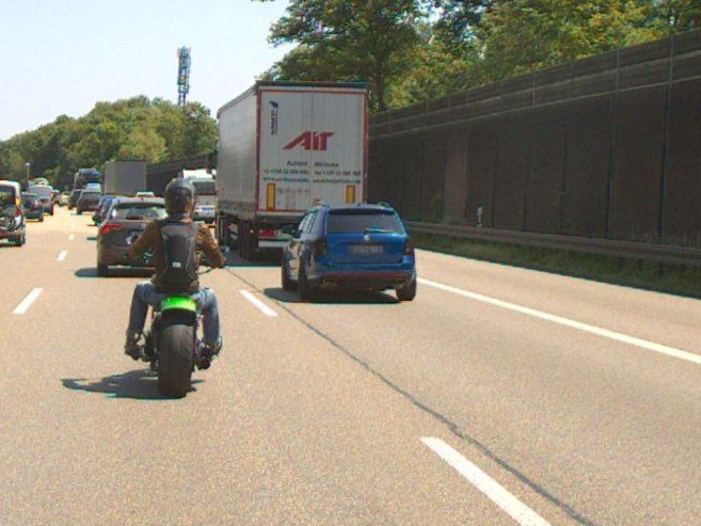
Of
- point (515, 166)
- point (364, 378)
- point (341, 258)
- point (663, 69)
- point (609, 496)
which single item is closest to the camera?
point (609, 496)

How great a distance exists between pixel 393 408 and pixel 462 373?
291cm

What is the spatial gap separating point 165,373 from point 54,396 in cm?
94

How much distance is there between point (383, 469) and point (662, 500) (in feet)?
5.43

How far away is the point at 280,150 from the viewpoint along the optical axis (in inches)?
1531

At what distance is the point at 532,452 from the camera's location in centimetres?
1087

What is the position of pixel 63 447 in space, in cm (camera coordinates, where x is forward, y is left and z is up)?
(1062, 178, -109)

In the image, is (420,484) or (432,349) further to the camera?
(432,349)

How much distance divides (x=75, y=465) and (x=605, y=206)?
111ft

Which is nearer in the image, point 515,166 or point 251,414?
point 251,414

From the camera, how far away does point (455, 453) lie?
35.5 feet

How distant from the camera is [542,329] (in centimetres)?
2109

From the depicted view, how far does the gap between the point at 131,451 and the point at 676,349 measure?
9.32 m

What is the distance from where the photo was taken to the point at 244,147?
141 ft

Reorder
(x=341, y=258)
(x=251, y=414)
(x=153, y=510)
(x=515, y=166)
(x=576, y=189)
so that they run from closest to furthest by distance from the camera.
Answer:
(x=153, y=510) < (x=251, y=414) < (x=341, y=258) < (x=576, y=189) < (x=515, y=166)

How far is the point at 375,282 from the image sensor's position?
26.1 metres

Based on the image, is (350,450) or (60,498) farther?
(350,450)

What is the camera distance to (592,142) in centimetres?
4384

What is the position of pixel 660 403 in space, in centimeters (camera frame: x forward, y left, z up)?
(1377, -240, -104)

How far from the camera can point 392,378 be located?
15207 mm

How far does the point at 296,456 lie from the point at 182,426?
5.05 feet

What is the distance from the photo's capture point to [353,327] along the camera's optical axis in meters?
21.0

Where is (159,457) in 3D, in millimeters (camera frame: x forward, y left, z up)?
(10167, 1129, -1096)
